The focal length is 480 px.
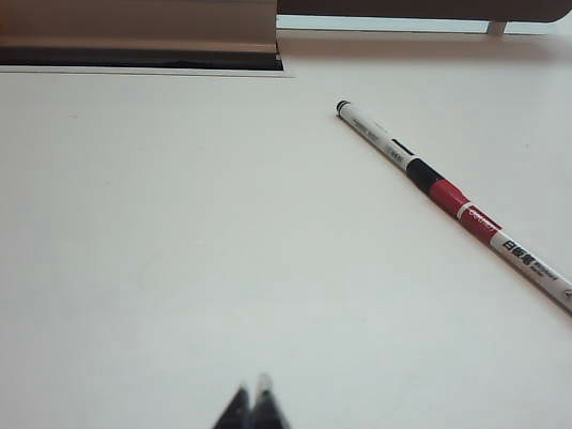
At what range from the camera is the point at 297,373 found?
248 mm

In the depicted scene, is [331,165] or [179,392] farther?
[331,165]

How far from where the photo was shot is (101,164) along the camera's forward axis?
389 millimetres

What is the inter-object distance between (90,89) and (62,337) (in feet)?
1.012

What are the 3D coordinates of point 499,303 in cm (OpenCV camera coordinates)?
(13.0, 5.4, 29.2)

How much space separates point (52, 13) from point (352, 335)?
0.530m

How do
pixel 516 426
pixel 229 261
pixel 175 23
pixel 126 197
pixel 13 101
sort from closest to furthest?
1. pixel 516 426
2. pixel 229 261
3. pixel 126 197
4. pixel 13 101
5. pixel 175 23

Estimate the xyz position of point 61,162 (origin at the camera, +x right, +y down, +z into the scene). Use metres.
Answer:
(-0.176, -0.041, 0.389)

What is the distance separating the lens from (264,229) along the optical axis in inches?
13.22

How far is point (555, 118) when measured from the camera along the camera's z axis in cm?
49.2

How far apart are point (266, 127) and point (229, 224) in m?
0.142

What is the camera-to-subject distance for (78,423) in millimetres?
224

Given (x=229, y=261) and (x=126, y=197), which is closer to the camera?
(x=229, y=261)

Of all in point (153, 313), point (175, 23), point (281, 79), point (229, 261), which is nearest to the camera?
point (153, 313)

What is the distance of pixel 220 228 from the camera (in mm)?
335

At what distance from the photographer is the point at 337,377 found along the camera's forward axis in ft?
0.812

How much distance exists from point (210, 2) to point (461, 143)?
346mm

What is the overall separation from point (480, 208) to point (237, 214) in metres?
0.184

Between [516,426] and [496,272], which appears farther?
[496,272]

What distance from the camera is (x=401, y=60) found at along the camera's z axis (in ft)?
1.954

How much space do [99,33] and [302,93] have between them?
0.886ft

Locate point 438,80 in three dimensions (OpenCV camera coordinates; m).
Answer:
(0.175, -0.153, 0.553)

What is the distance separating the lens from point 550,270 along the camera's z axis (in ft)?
0.976
